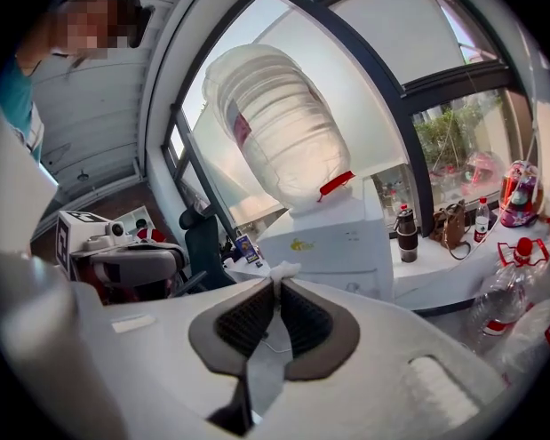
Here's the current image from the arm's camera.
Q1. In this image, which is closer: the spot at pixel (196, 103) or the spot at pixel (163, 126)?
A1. the spot at pixel (196, 103)

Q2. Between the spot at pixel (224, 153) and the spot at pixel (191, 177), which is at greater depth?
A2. the spot at pixel (191, 177)

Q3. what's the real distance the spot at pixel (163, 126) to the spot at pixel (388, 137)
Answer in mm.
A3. 2560 mm

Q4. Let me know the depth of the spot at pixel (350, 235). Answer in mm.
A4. 195 mm

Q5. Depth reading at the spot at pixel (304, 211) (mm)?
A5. 297 mm

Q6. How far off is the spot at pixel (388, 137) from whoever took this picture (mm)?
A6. 471 mm

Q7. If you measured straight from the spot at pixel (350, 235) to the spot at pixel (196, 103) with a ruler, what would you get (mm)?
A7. 1782 mm

